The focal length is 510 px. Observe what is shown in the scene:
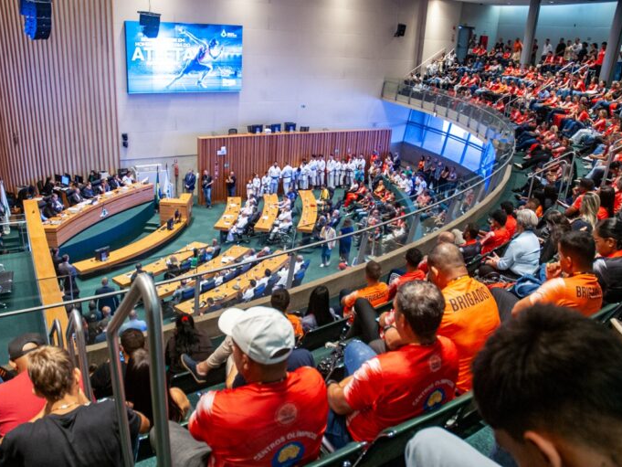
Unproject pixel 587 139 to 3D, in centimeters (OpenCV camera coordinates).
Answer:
(566, -192, 1062)

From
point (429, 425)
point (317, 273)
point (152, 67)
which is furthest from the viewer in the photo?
point (152, 67)

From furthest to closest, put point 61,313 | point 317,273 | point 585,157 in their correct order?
point 585,157 > point 317,273 > point 61,313

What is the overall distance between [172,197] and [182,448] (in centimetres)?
1620

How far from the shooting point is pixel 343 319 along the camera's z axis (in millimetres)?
4128

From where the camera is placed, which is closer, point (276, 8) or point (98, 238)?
point (98, 238)

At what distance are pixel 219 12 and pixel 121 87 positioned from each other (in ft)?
13.7

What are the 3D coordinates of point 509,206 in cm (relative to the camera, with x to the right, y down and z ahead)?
(240, -33, 625)

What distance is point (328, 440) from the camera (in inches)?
94.8

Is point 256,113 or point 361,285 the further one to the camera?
point 256,113

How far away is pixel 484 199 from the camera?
27.4ft

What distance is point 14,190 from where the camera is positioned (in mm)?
14087

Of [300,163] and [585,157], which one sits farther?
[300,163]

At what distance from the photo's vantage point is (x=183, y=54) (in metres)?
16.5

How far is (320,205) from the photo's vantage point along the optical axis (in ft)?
53.8

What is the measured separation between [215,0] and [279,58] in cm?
322

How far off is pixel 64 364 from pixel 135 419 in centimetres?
39

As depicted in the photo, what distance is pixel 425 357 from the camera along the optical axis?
2218 millimetres

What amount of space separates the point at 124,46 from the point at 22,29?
9.52 ft

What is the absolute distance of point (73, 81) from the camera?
14.8 m

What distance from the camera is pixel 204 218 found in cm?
1589

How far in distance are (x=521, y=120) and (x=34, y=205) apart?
12548mm

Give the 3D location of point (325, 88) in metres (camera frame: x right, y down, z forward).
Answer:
(0.58, -5.79, 20.36)
